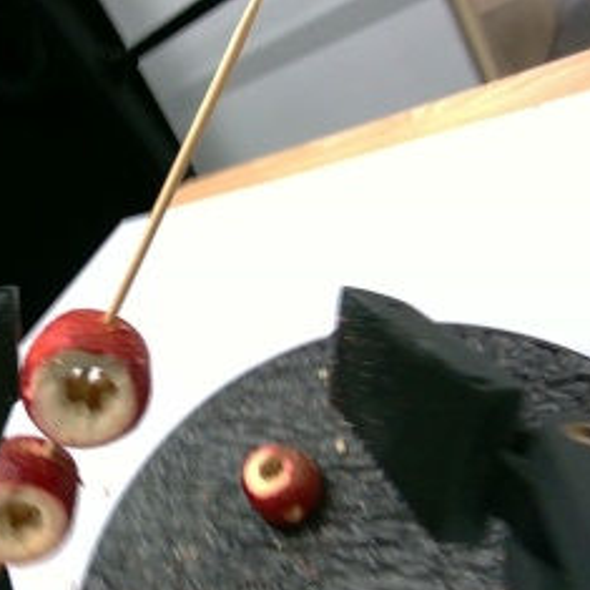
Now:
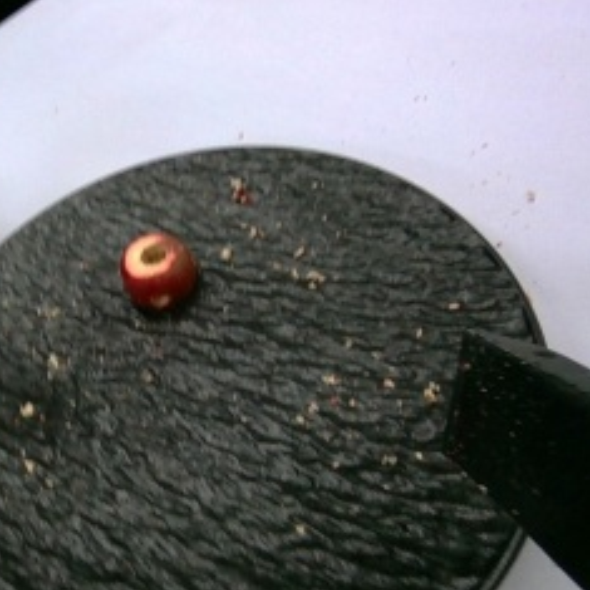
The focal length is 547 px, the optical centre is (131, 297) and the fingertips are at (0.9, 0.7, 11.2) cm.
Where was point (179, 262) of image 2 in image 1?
[298, 469]
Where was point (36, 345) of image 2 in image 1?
out of view
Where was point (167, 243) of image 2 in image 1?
[280, 452]
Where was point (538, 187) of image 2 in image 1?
out of view
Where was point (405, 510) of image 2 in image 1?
out of view
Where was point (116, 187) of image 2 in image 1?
[213, 409]
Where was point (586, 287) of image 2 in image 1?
out of view
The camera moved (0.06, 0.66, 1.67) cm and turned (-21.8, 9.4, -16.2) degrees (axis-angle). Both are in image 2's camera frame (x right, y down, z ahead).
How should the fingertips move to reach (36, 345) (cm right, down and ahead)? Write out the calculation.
Same point in image 1: out of view, so can't triangulate
Estimated depth ≈ 21.9 cm
Right of the camera = (x - centre x) × depth / focal length = (36 - 131) × 21.9 / 547 = -3.8 cm
Down from the camera = (y - centre y) × depth / focal length = (345 - 297) × 21.9 / 547 = 1.9 cm
Offset = (right, down, depth) - fingertips = (-3.8, 1.9, 21.9) - (0.9, 0.7, 11.2) = (-4.7, 1.2, 10.7) cm
If I closed now, would that point be between the fingertips? no
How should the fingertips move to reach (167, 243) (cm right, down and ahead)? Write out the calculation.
Same point in image 1: (280, 452)
Lens distortion: small, but the point shifts too little to triangulate reliably
Estimated depth ≈ 20.9 cm
Right of the camera = (x - centre x) × depth / focal length = (167 - 131) × 20.9 / 547 = 1.4 cm
Down from the camera = (y - centre y) × depth / focal length = (243 - 297) × 20.9 / 547 = -2.1 cm
Offset = (right, down, depth) - fingertips = (1.4, -2.1, 20.9) - (0.9, 0.7, 11.2) = (0.5, -2.8, 9.7) cm
If I closed now, would that point be between the fingertips? no
